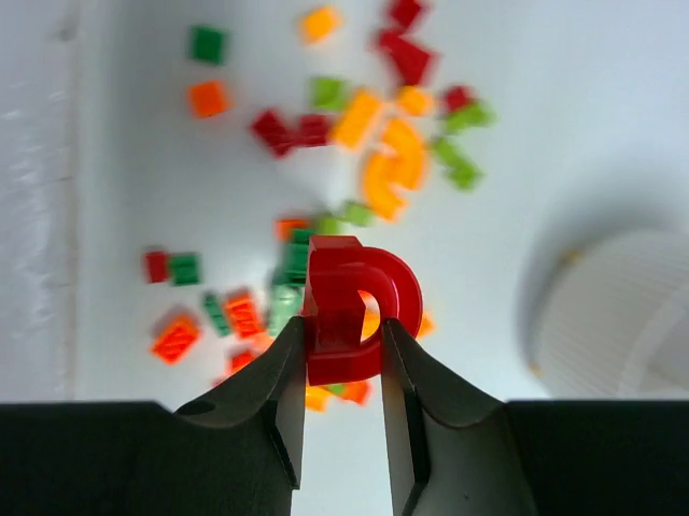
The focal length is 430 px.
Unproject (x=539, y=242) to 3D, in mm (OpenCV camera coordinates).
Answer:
(129, -14, 291)

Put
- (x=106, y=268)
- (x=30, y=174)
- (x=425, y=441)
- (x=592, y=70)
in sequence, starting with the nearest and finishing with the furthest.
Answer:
(x=425, y=441) → (x=30, y=174) → (x=106, y=268) → (x=592, y=70)

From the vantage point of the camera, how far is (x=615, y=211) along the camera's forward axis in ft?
0.982

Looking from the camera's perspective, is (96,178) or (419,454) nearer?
(419,454)

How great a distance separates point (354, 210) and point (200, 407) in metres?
0.185

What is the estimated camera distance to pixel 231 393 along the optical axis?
0.081 m

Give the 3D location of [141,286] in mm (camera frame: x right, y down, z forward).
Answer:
(-117, 13, 233)

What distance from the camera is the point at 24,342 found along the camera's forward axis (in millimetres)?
222

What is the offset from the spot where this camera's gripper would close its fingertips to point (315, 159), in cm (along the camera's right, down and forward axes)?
(-1.8, -8.0, 8.9)

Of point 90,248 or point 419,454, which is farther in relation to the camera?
point 90,248

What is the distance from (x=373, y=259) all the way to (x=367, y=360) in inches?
1.34

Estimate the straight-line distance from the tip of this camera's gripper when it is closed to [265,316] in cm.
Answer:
11.5

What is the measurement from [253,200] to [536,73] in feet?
0.614

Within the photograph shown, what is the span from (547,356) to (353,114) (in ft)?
0.648

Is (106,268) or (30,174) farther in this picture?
(106,268)

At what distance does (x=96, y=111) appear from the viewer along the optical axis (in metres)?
0.205

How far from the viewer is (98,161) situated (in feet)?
0.694

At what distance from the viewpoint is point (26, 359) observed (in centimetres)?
22.5

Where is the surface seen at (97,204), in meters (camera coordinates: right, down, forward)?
(-0.131, -0.030, 0.217)

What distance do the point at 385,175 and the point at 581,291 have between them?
0.458 feet

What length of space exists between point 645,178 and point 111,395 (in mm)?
379

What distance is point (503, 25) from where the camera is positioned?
243 millimetres

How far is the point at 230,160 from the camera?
0.745 feet

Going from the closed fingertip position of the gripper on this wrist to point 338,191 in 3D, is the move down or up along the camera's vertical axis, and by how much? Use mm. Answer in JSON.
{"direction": "up", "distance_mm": 63}

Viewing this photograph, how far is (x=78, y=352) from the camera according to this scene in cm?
23.4

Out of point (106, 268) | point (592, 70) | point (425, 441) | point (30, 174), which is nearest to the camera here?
point (425, 441)

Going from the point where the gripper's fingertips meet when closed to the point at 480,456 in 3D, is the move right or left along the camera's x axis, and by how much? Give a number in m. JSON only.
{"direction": "right", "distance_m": 0.017}
